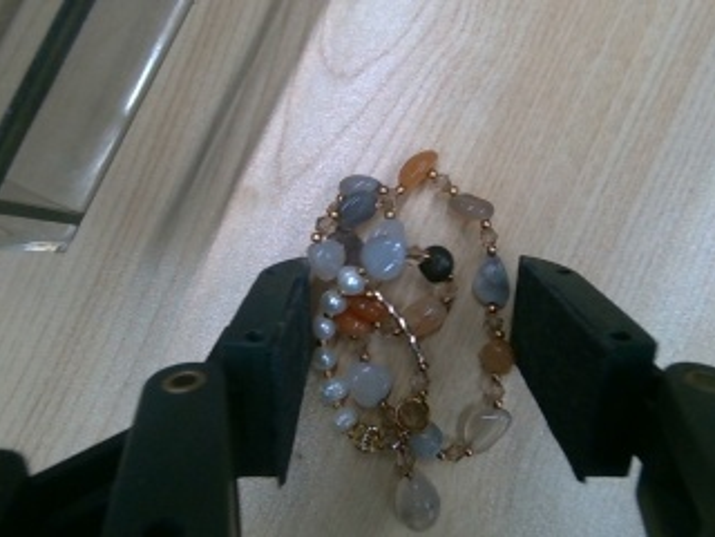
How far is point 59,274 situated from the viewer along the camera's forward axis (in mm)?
113

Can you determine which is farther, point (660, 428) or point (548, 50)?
point (548, 50)

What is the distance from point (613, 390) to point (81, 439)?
0.363 feet

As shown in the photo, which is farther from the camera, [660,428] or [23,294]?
[23,294]

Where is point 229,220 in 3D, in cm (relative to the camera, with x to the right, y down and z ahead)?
(-3.0, -1.1, 11.2)

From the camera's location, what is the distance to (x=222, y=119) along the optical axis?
11.3cm

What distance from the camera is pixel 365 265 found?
0.353ft

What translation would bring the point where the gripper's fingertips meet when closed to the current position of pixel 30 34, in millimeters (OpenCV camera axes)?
(-89, -63, 2)

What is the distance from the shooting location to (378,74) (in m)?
0.11

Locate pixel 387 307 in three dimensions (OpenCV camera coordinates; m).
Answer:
(0.007, 0.009, 0.108)

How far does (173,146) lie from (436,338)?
0.247 ft

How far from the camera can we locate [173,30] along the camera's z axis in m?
0.12

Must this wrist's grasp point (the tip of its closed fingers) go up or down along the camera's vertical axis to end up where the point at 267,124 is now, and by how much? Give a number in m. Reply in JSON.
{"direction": "up", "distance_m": 0.041}

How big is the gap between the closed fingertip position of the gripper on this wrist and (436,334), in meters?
0.01

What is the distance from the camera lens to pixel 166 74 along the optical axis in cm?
11.4

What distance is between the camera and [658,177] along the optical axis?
10.9 centimetres

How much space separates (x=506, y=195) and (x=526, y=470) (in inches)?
2.43

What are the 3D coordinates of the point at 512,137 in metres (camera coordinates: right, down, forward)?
(0.036, -0.030, 0.111)

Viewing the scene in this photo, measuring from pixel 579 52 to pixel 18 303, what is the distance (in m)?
0.14

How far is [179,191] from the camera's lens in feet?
0.37

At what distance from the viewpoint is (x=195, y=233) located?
0.368 ft

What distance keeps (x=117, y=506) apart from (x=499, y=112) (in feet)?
0.34

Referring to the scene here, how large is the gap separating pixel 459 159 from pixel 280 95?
1.74 inches

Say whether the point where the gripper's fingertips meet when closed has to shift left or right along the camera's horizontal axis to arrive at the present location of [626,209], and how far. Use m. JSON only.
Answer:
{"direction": "right", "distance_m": 0.050}

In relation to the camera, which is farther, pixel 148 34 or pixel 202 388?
pixel 148 34
